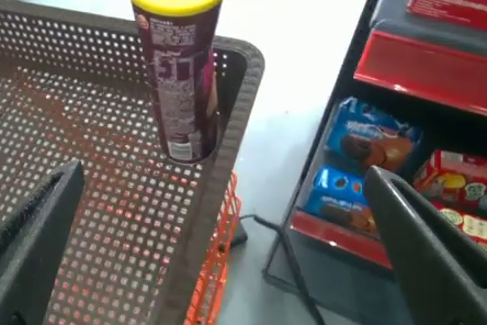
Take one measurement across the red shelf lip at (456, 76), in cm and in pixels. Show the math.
True size ≈ 4.2 cm
Edge pixels: (449, 105), (463, 52)
Size in pixels = √((463 − 449)² + (105 − 52)²) = 55 px
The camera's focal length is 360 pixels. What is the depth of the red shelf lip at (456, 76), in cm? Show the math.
Distance from the camera = focal length × true size / size in pixels = 360 × 4.2 / 55 = 27.5 cm
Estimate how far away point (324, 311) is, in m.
1.089
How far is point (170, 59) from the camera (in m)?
0.245
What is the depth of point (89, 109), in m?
0.445
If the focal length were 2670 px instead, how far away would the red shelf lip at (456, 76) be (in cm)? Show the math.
Distance from the camera = focal length × true size / size in pixels = 2670 × 4.2 / 55 = 203.9 cm
